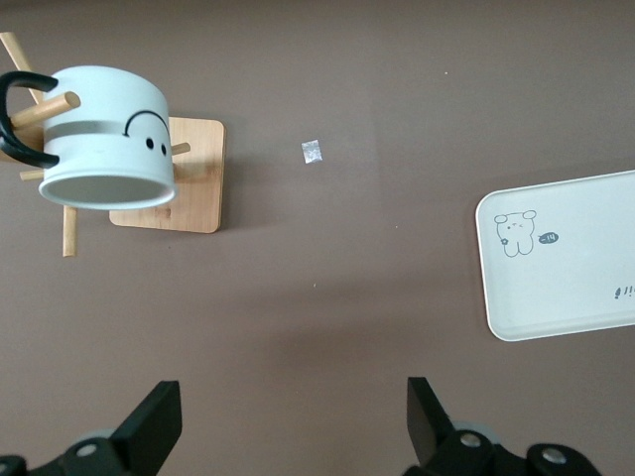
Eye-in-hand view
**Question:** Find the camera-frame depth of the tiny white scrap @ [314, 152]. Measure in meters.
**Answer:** 0.548

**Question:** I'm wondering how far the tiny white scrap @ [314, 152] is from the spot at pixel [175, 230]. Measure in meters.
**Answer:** 0.232

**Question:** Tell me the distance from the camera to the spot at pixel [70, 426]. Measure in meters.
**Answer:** 0.592

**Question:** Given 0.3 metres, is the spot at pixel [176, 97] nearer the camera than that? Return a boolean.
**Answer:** false

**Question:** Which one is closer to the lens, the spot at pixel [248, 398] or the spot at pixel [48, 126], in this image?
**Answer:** spot at pixel [48, 126]

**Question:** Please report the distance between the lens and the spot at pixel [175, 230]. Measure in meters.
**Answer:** 0.562

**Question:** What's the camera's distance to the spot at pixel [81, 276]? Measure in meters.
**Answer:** 0.573

